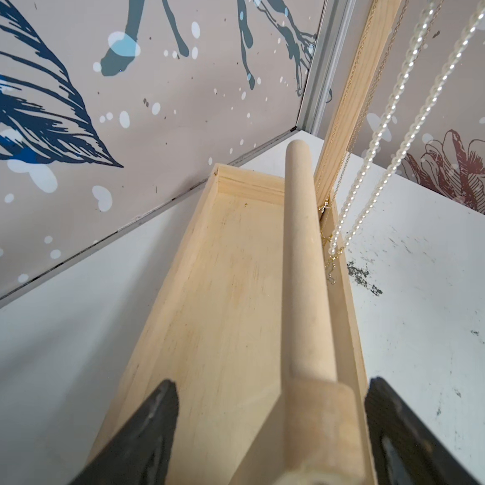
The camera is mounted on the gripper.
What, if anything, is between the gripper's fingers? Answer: the end of a wooden rod
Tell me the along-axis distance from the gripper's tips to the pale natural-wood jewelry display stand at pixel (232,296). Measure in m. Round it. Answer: Roughly 0.14 m.
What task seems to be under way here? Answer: handling a wooden jewelry stand
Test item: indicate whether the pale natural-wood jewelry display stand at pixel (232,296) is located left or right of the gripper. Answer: Pretty sure it's left.
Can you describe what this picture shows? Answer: Two dark gripper fingers are on either side of a pale wooden rod above a shallow wooden tray, with strings of pearl-like beads hanging beside a wooden post on a white surface, and patterned panels behind.
